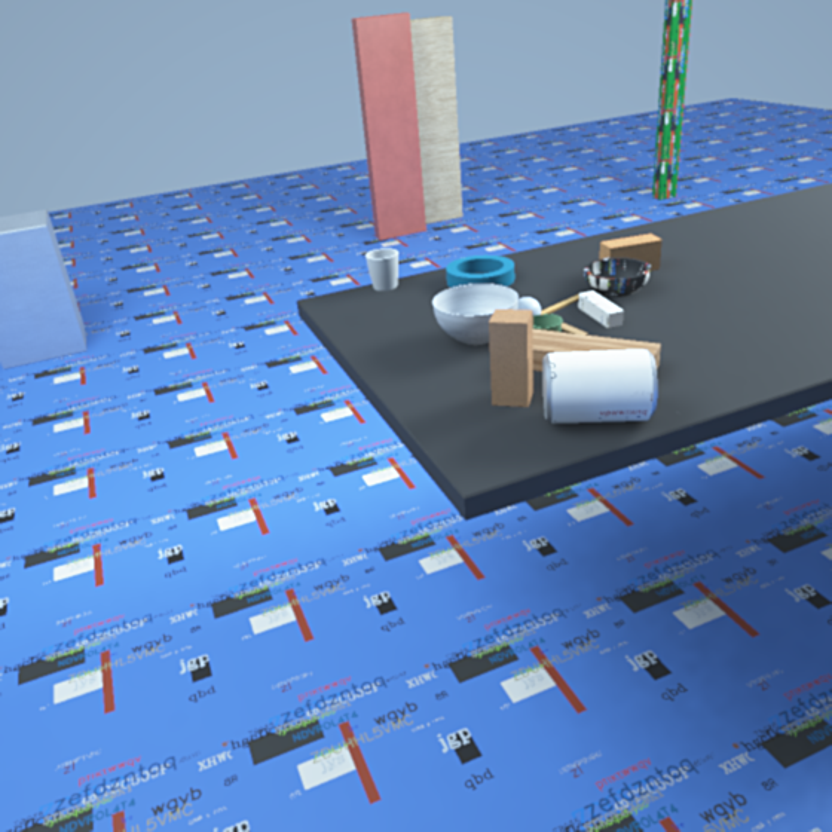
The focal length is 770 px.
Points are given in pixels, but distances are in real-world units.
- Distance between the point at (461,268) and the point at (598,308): 0.283 m
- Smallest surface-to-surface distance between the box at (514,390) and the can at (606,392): 0.015 m
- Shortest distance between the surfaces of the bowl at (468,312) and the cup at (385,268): 0.187 m
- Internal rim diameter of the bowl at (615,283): 0.086 m
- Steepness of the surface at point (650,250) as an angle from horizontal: 89 degrees
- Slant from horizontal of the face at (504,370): 90 degrees
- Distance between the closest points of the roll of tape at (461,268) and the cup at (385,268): 0.076 m
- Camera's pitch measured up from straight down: 61 degrees
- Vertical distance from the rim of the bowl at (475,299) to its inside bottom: 0.055 m
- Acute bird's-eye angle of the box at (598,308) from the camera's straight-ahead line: 15 degrees
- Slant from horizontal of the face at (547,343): 2 degrees
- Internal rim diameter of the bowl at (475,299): 0.109 m
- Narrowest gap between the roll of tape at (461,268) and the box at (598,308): 0.143 m
